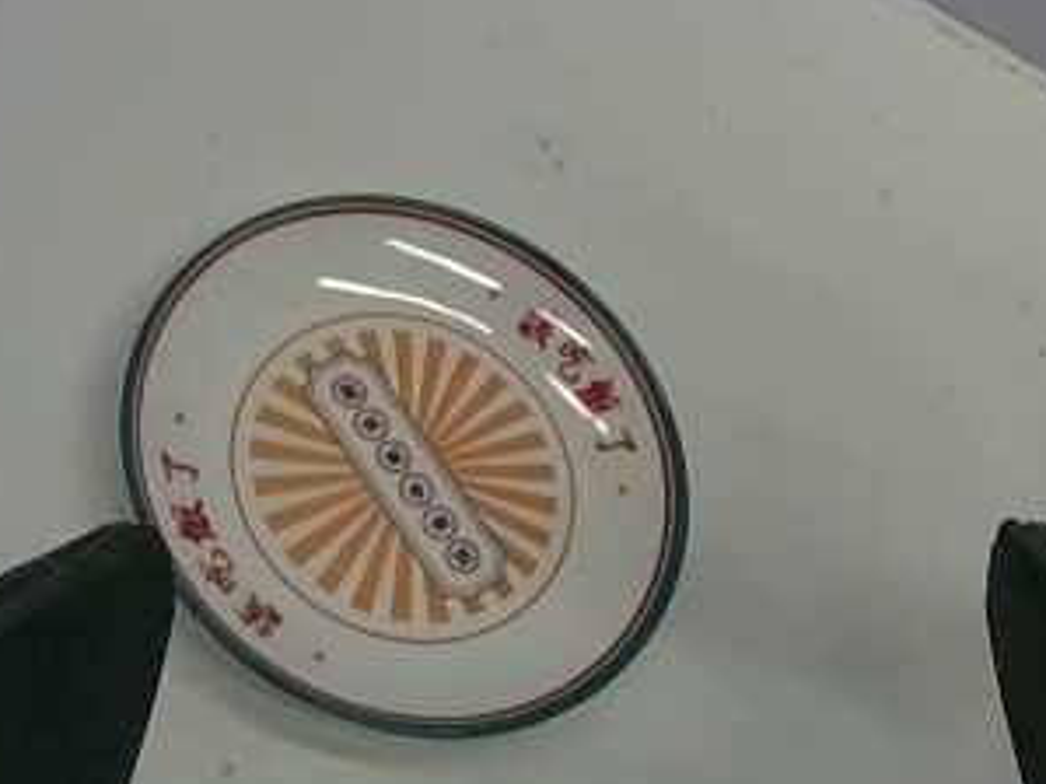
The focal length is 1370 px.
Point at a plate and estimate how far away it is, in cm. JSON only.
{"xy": [404, 446], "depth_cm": 47.4}
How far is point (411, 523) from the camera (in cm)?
46.2
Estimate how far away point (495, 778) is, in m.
0.436
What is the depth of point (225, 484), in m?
0.435
